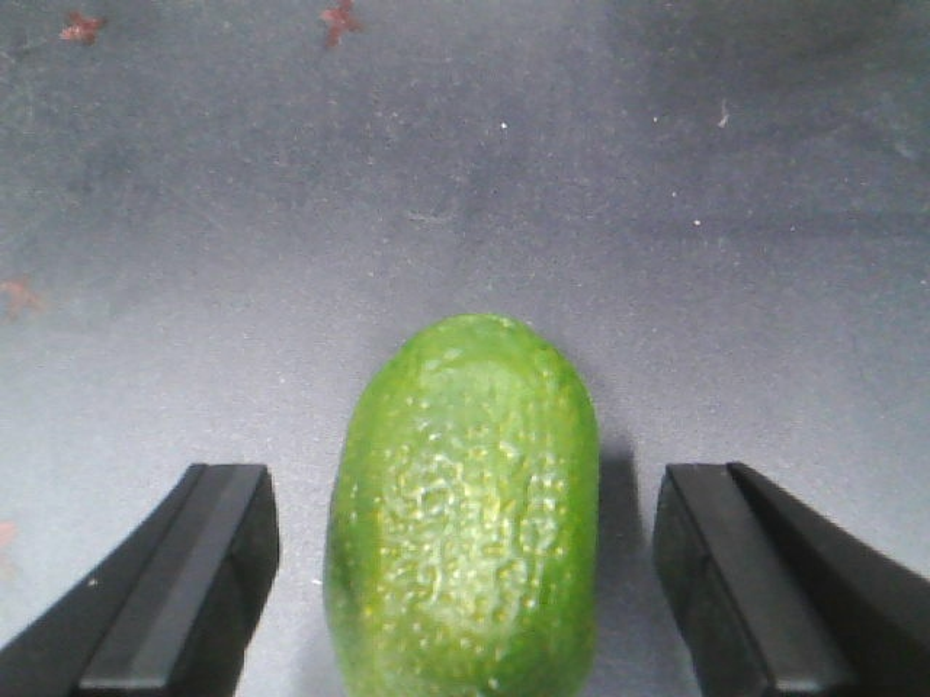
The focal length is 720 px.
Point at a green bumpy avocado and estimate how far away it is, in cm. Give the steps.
Location: (462, 530)
Edges: (332, 505), (596, 505)
Apparent size = 596 - 332 = 264 px
Physical size ~ 4.7 cm
Distance from the camera = focal length * physical size / apparent size = 720 * 4.7 / 264 = 12.8 cm
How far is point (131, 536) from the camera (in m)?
0.10
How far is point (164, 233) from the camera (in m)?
0.18
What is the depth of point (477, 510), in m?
0.12
